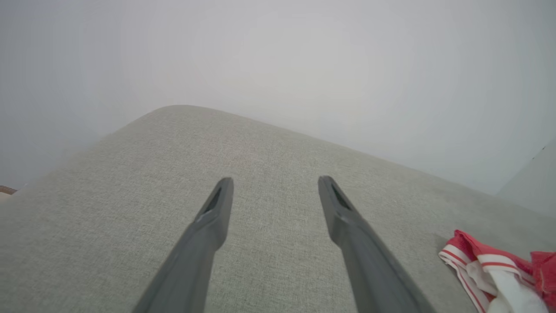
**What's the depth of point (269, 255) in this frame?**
0.209 metres

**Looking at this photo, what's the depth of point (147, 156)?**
0.300 metres

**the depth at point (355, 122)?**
0.612 metres

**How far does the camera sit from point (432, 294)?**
0.210 metres

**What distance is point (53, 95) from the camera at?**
0.617 metres

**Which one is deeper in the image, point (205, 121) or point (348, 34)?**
Point (348, 34)

